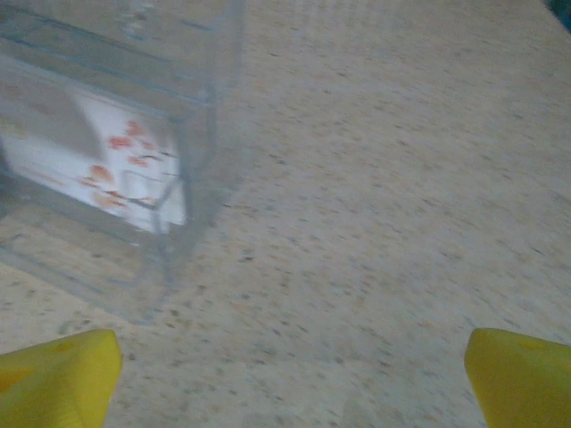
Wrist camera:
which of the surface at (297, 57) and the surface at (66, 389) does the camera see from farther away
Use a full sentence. Of the surface at (297, 57) and the surface at (66, 389), the camera is farther from the surface at (297, 57).
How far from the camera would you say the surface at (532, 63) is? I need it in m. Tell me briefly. The depth of the surface at (532, 63) is 0.311 m.
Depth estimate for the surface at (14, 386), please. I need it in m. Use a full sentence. From the lens, the surface at (14, 386) is about 0.063 m away.
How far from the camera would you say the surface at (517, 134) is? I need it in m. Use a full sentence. In this image, the depth of the surface at (517, 134) is roughly 0.253 m.
